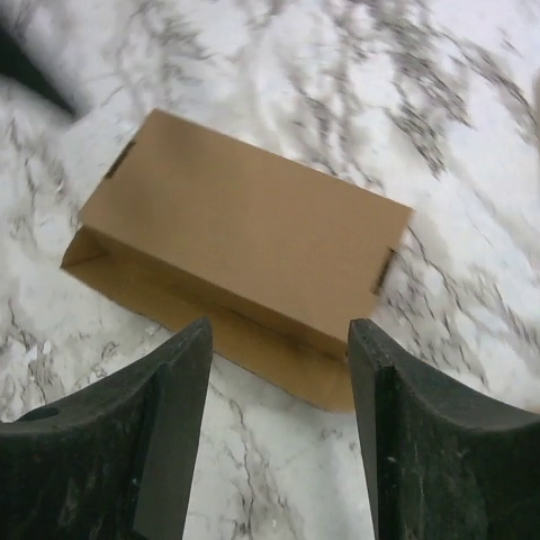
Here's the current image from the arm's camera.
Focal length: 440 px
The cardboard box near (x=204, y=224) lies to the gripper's left.
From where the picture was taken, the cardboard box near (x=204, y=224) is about 0.26m away.
